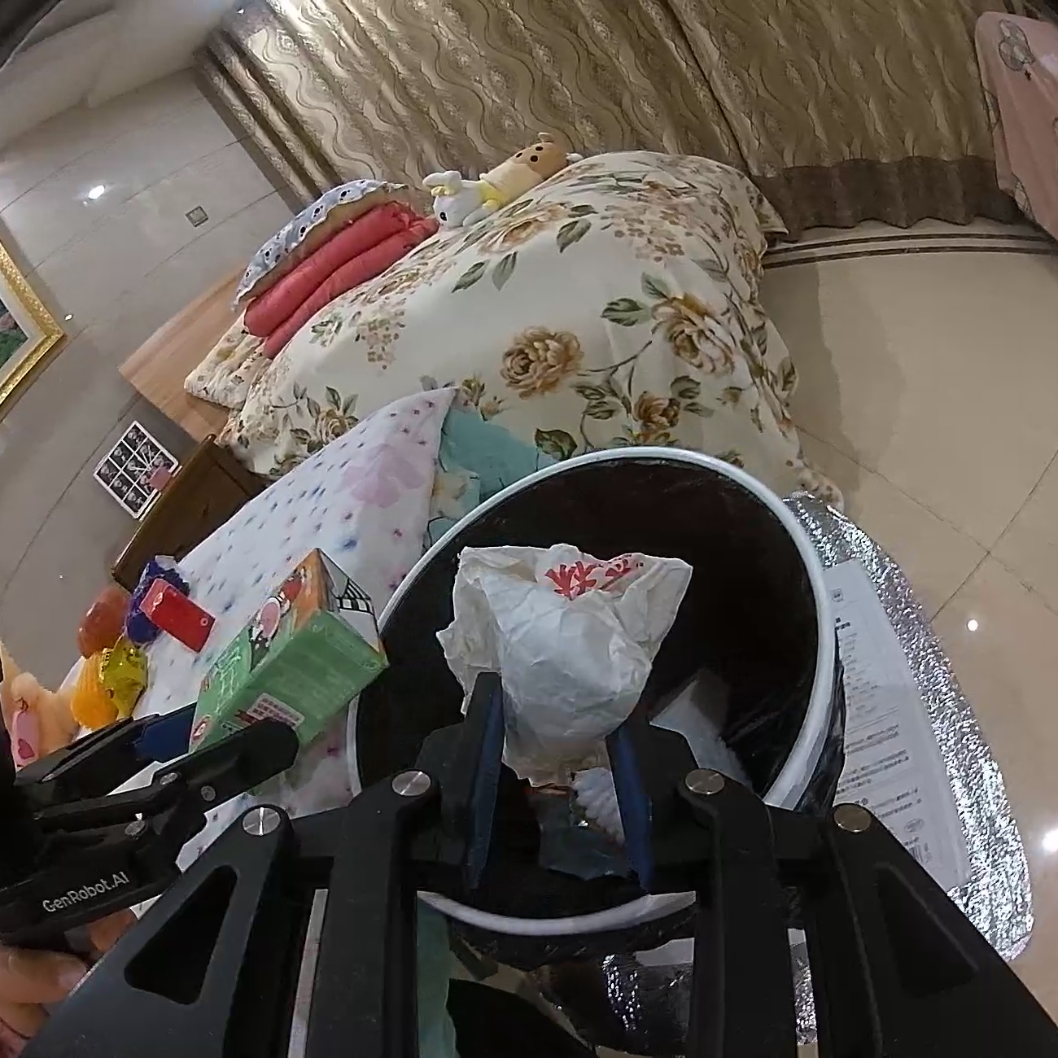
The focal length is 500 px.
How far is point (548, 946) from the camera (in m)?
0.128
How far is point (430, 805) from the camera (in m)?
0.073
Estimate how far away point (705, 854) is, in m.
0.064
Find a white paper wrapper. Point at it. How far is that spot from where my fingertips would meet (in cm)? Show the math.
Where the fingertips would meet: at (550, 697), depth ≈ 12.9 cm
White paper wrapper: at (569, 630), depth ≈ 10.0 cm
Forward = object depth − fingertip depth = 10.0 − 12.9 = -2.9 cm
Right of the fingertips ≈ 0.4 cm
Down from the fingertips ≈ -2.2 cm
Total distance = √(forward² + right² + down²) = √((-2.9)² + 0.4² + (-2.2)²) = 3.7 cm
